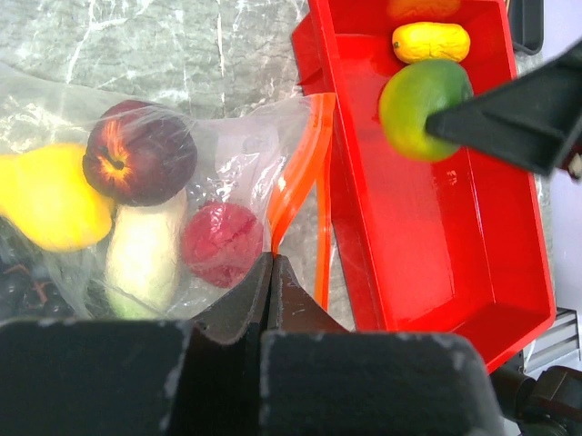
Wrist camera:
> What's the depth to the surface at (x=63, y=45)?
279 millimetres
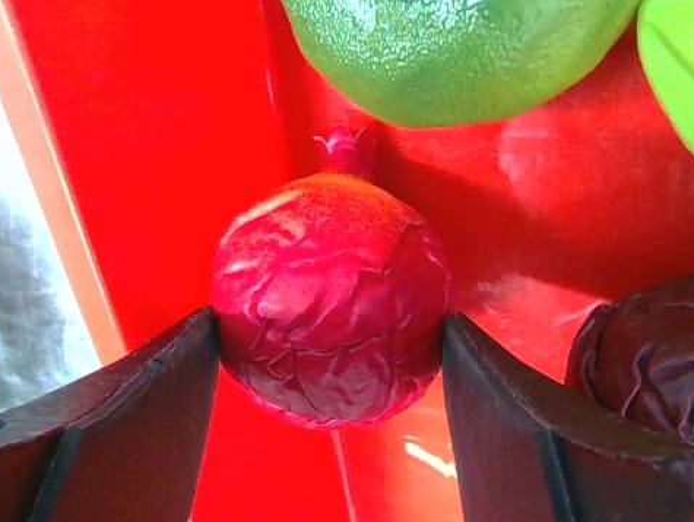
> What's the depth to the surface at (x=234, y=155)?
161 millimetres
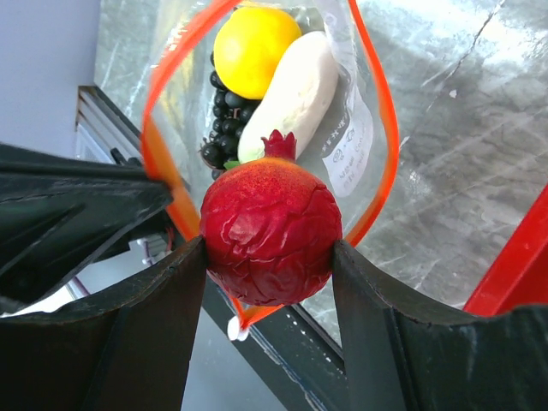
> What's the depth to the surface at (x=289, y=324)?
389 millimetres
